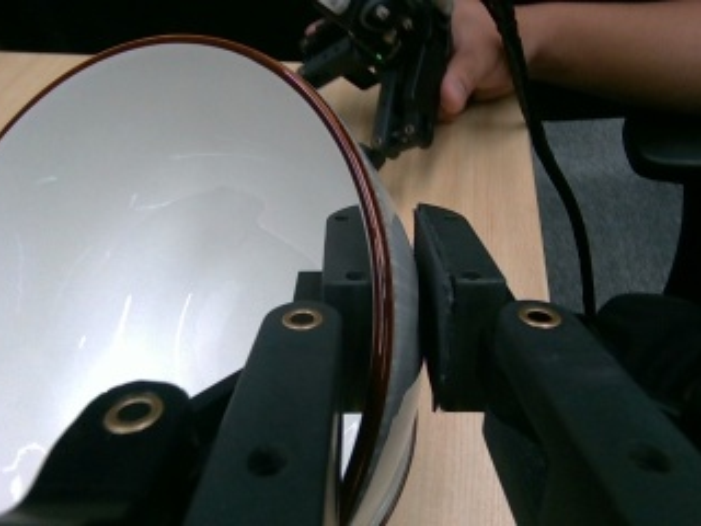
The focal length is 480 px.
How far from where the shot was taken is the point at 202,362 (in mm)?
181

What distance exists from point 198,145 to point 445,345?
12.1 centimetres

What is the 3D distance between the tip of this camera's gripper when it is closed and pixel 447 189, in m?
0.220

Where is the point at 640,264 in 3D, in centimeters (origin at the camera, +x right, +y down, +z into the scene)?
(54.4, 0.2, 87.1)

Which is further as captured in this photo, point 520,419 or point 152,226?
point 152,226

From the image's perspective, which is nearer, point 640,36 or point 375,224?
point 375,224

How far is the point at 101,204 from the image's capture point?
174 millimetres

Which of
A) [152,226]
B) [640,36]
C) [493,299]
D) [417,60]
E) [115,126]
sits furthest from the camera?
[640,36]

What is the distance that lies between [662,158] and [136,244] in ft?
1.080

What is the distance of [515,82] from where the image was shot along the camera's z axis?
31.8cm

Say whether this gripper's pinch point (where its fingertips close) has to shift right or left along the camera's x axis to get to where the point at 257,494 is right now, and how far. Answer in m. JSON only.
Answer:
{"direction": "left", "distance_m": 0.017}

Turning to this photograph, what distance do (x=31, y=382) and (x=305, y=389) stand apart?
150 mm

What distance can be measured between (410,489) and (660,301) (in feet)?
0.824

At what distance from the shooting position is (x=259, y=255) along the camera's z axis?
0.178 meters

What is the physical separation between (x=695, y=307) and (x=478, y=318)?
344 millimetres

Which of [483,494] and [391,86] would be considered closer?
[483,494]

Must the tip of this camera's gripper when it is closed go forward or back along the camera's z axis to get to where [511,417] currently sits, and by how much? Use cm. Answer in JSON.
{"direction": "back", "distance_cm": 3.4}

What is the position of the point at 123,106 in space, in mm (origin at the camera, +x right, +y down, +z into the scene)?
(-72, -50, 153)

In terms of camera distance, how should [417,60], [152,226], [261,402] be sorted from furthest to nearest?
1. [417,60]
2. [152,226]
3. [261,402]

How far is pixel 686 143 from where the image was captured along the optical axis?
0.321 m

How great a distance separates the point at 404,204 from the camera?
1.013 feet

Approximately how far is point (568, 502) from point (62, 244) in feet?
0.586

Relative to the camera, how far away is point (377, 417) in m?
0.080

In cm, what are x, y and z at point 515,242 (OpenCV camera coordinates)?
(10.0, -1.2, 28.4)

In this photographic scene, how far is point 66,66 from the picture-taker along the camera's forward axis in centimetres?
45.5

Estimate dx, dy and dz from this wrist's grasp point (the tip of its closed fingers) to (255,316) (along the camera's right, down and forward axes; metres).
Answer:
(-0.043, 0.025, 0.071)

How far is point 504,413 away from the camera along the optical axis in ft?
0.250
